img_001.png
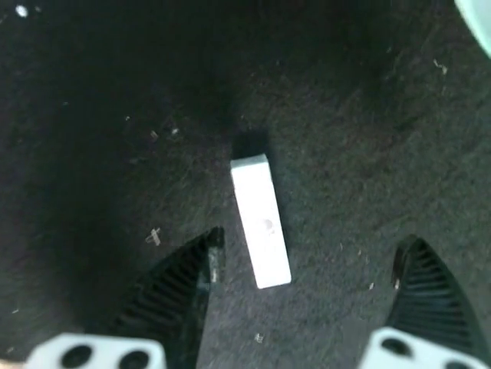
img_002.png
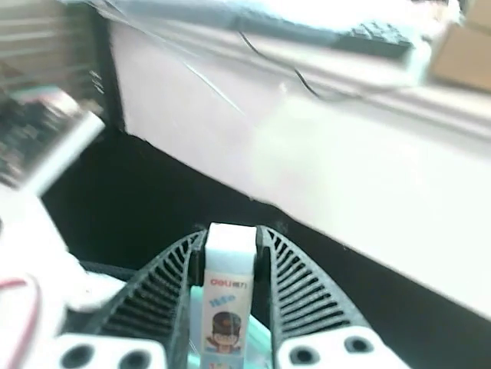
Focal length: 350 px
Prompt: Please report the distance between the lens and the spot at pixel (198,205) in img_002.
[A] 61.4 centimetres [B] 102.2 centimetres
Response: [A]

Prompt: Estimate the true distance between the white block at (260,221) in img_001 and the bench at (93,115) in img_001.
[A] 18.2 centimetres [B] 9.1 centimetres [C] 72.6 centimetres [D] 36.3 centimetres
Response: [B]

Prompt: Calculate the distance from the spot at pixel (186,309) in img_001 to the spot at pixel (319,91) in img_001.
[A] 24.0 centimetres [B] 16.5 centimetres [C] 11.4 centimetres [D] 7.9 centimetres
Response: [C]

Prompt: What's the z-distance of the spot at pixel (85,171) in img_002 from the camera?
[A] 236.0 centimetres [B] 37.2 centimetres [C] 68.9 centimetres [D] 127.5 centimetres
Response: [C]

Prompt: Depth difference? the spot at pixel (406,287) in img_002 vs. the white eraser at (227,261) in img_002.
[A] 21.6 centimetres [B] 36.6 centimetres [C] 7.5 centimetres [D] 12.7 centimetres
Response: [B]

